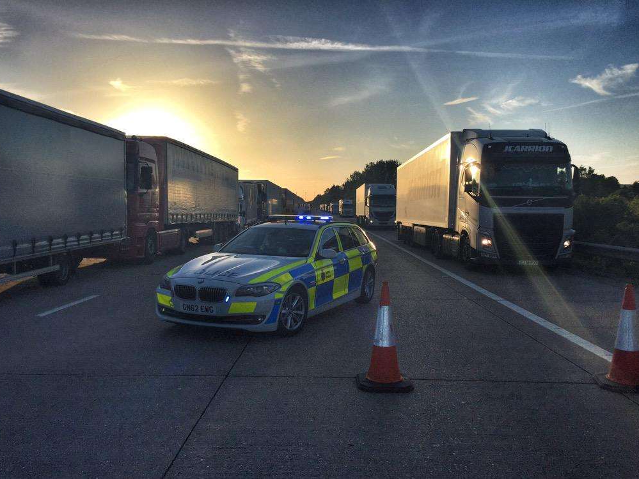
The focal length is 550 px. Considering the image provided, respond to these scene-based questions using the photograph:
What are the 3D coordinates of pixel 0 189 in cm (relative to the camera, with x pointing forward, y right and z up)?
(894, -521, 81)

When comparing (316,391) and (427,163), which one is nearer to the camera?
(316,391)

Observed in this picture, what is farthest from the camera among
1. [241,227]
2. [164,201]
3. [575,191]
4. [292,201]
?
[292,201]

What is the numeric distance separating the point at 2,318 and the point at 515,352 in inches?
280

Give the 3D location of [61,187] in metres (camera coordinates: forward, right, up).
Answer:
(11.00, -5.19, 1.05)

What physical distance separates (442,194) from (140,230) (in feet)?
29.6

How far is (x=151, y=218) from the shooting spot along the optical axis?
16401mm

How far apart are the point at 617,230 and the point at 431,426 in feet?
76.8

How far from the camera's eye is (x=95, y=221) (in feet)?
41.5

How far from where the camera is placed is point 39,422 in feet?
13.2

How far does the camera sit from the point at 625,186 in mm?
69911

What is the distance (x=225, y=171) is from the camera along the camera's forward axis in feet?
89.0

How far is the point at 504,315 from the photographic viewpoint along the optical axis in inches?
332

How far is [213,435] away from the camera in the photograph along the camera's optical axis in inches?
150

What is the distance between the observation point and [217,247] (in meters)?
8.47

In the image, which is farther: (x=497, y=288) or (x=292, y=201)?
(x=292, y=201)

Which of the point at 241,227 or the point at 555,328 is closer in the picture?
the point at 555,328

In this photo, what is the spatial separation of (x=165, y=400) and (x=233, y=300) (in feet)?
6.44

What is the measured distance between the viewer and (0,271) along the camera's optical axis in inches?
374

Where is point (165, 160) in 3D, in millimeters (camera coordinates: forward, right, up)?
(17683, -4956, 2539)

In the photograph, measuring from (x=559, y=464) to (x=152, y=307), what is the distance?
6855 mm

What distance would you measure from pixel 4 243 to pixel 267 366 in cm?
591

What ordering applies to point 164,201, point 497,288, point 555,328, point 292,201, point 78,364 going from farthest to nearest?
point 292,201 > point 164,201 > point 497,288 > point 555,328 > point 78,364
